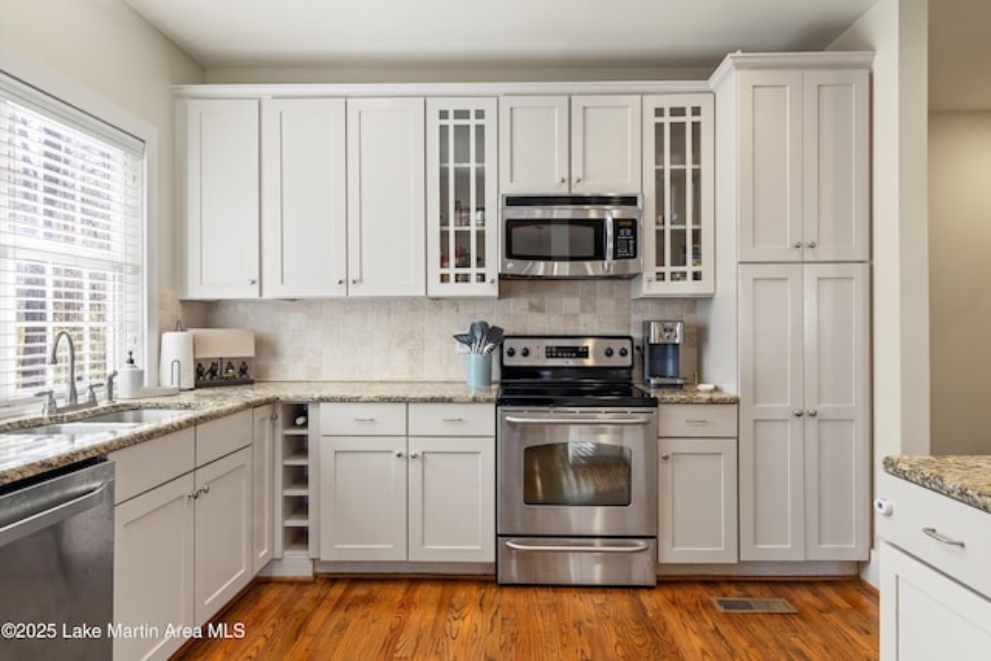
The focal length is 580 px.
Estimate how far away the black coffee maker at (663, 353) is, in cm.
306.1
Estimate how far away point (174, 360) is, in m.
2.801
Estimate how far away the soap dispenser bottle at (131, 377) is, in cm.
246.9
